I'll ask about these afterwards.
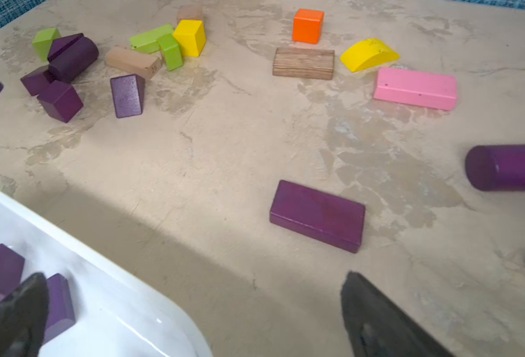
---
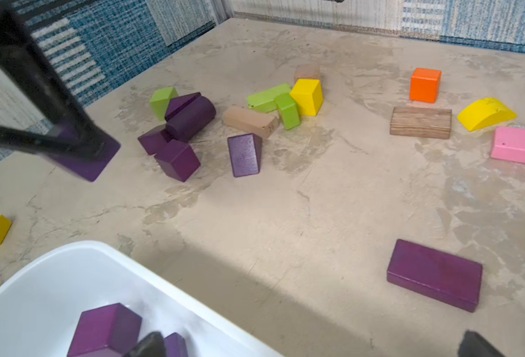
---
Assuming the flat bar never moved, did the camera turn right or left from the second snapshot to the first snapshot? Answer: Right.
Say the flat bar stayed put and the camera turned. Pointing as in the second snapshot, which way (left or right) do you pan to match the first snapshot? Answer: Right.
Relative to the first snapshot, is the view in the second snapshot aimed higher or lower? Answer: Higher.
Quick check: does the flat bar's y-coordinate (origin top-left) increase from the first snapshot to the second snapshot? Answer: Yes.
